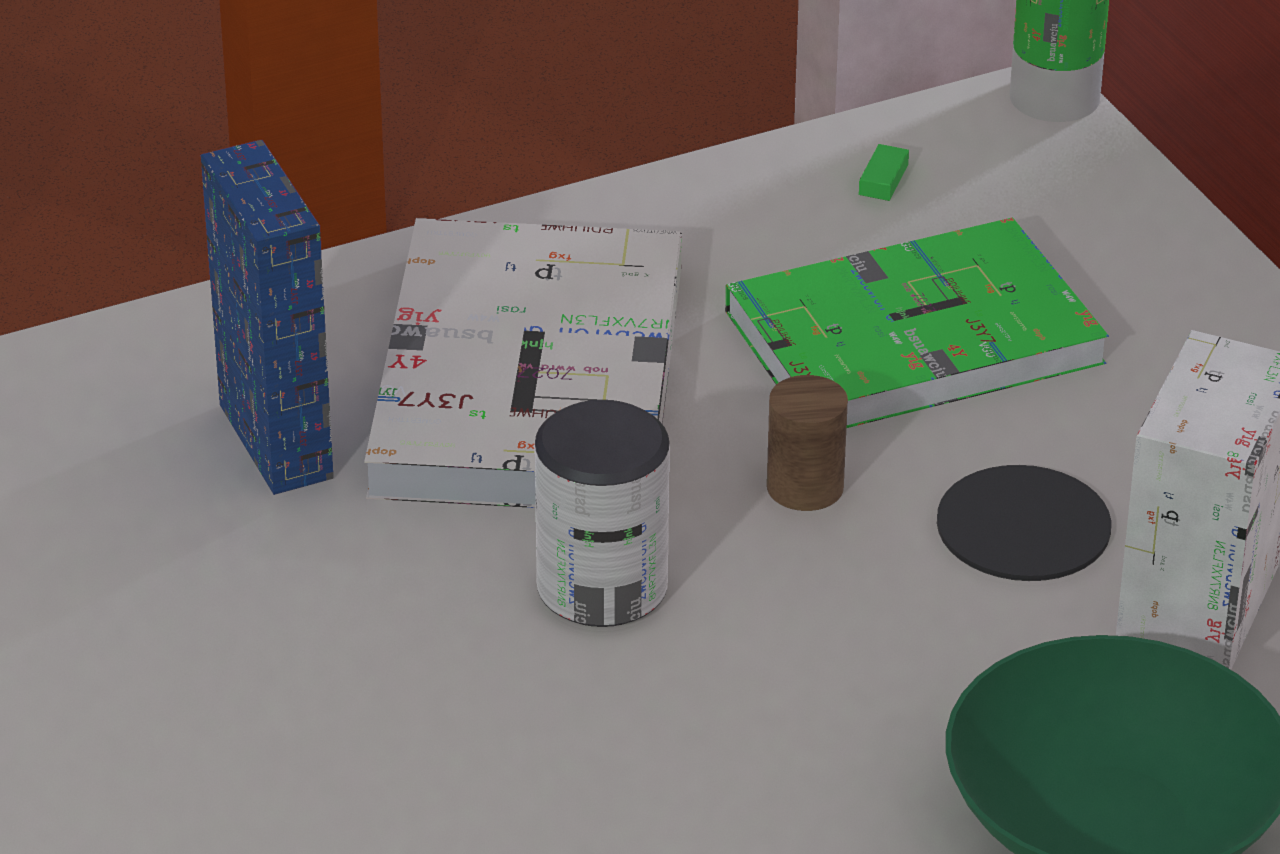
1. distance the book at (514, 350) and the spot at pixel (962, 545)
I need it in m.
0.30 meters
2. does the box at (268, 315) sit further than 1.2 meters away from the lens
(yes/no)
yes
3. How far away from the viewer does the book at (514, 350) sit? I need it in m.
2.41 meters
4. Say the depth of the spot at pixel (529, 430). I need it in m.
2.34 meters
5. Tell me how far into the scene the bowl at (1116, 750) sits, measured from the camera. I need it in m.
2.17 meters
